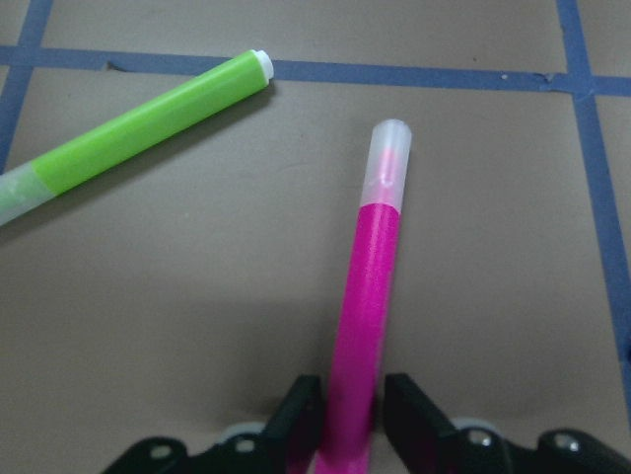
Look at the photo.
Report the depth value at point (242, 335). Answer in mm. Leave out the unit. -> 161
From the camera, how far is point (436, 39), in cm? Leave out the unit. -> 20.5
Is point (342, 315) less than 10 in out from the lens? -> yes
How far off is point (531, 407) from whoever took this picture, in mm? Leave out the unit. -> 155
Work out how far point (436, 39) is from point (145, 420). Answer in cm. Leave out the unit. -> 19.3
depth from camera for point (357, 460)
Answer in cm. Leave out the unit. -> 14.1
